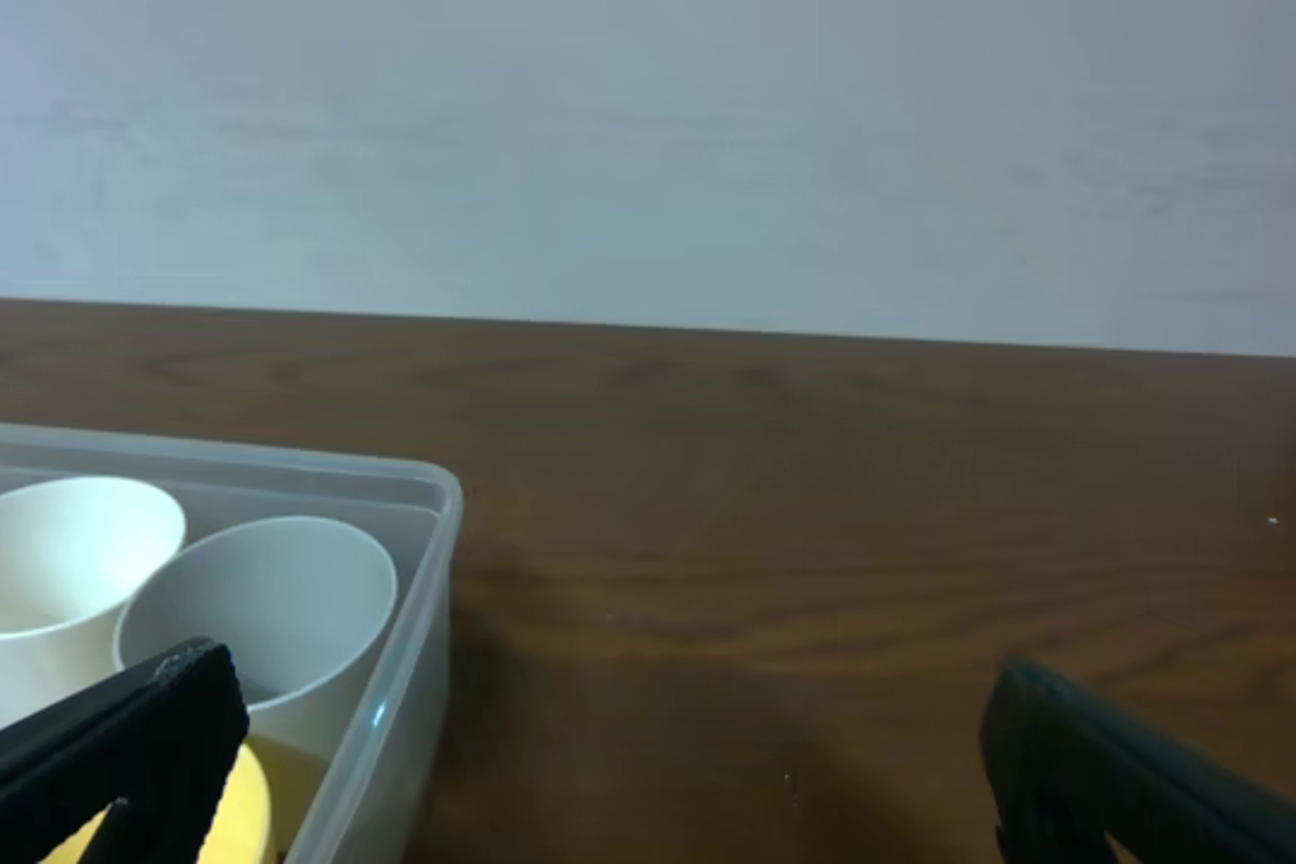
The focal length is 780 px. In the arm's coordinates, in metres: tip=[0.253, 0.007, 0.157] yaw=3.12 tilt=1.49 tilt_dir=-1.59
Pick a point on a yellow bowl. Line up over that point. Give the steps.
Yellow bowl: pixel (236, 826)
Going straight down, the gripper lands: below the picture
Gap right in the picture ≈ -0.081 m
Gap up in the picture ≈ 0.038 m
Picture right, in the arm's axes = (cos(yaw), sin(yaw)) = (cos(3.12), sin(3.12)) = (-1.000, 0.022)
Picture up, in the arm's axes = (-sin(yaw), cos(yaw)) = (-0.022, -1.000)
Move = gap right · picture right + gap up · picture up = -0.081 · (-1.000, 0.022) + 0.038 · (-0.022, -1.000) = (0.080, -0.040) m
Target = tip + move = (0.253, 0.007) + (0.080, -0.040) = (0.333, -0.033) m
Length of the move = √(0.080² + (-0.040)²) = 0.089 m
Lined up before the move (within 0.02 m)? 0.089 ≥ 0.02, so no
